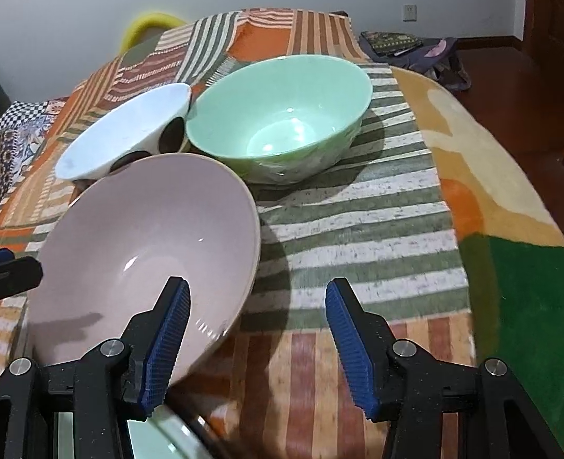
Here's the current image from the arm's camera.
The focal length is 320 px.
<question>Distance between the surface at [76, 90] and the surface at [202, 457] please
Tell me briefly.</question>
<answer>33.4 inches</answer>
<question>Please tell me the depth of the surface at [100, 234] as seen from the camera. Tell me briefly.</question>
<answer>About 7.9 inches from the camera.</answer>
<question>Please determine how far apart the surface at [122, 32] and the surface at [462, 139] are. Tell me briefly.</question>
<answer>Close to 58.6 inches.</answer>
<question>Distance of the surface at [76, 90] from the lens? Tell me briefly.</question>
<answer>I'd say 25.4 inches.</answer>
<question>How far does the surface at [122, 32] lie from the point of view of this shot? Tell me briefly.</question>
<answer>Maybe 44.6 inches.</answer>
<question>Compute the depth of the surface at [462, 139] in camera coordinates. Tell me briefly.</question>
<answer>About 9.4 inches from the camera.</answer>
